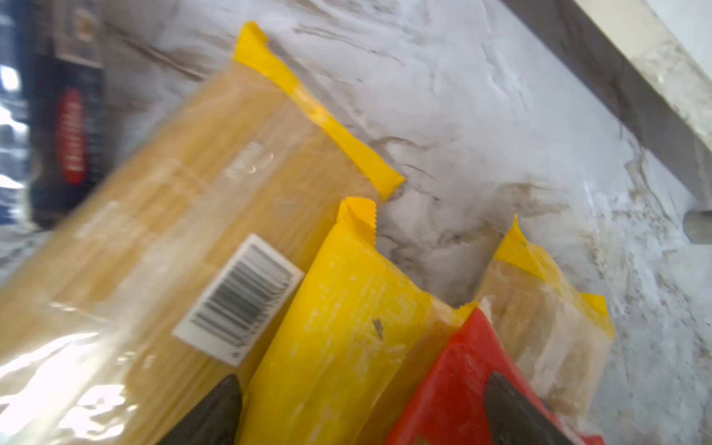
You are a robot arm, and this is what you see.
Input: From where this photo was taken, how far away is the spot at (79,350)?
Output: Approx. 3.3in.
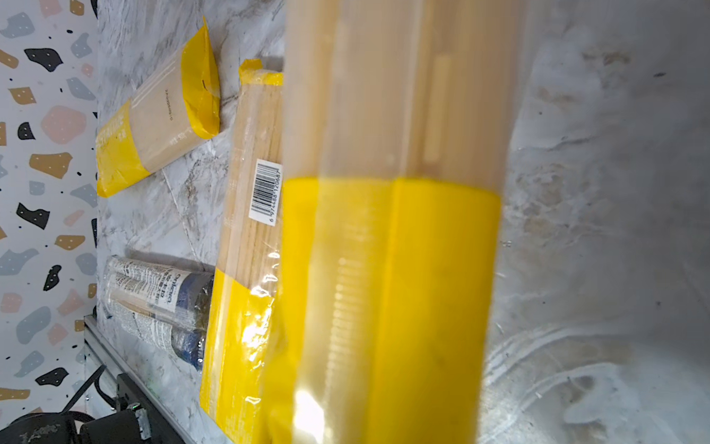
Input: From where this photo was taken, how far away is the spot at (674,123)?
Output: Approx. 5.0in.
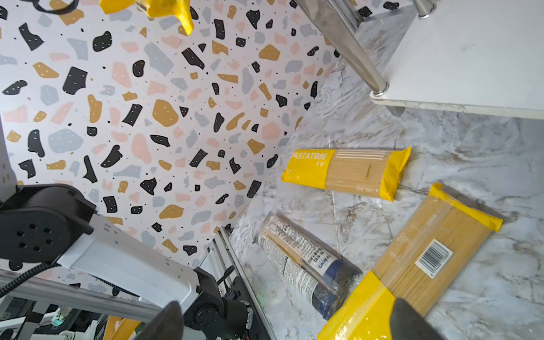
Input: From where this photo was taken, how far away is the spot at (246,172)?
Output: Approx. 31.4in.
